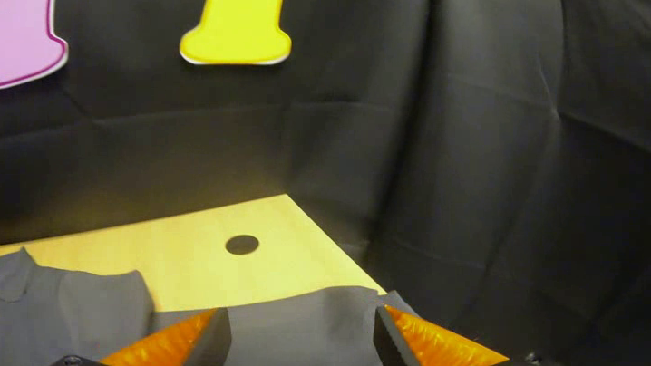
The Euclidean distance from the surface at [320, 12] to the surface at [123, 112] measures 37.5 centimeters.
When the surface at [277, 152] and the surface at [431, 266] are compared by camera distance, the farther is the surface at [431, 266].
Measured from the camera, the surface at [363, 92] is 54.0 centimeters away.
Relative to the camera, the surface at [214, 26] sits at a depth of 34.4 centimeters.
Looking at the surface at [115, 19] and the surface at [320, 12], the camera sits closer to the surface at [115, 19].
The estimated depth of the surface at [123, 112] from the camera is 33.1 centimeters.
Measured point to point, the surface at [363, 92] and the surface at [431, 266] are 44.4 centimeters apart.
